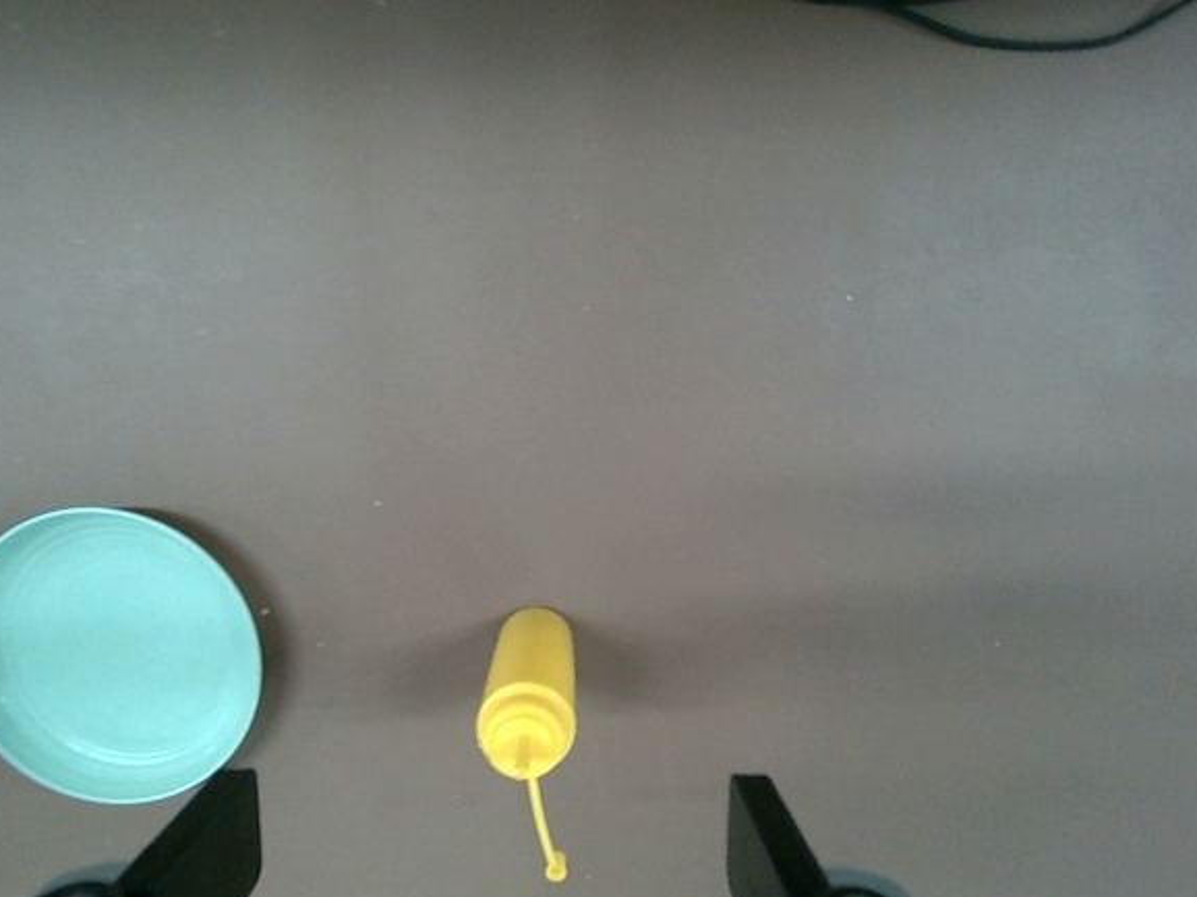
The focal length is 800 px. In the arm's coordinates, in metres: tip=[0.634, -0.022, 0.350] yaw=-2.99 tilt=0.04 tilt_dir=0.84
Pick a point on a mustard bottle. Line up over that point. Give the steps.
Mustard bottle: at (527, 697)
Spot straight below the gripper: (547, 517)
Error right in the picture ≈ -0.007 m
Error up in the picture ≈ -0.065 m
Picture right, in the arm's axes = (cos(yaw), sin(yaw)) = (cos(-2.99), sin(-2.99)) = (-0.989, -0.151)
Picture up, in the arm's axes = (-sin(yaw), cos(yaw)) = (0.151, -0.989)
Move = error right · picture right + error up · picture up = -0.007 · (-0.989, -0.151) + (-0.065) · (0.151, -0.989) = (-0.003, 0.065) m
Target = tip + move = (0.634, -0.022) + (-0.003, 0.065) = (0.631, 0.043) m
Distance to move = √((-0.003)² + 0.065²) = 0.065 m
Already lined up (within 0.02 m)? 0.065 ≥ 0.02, so no
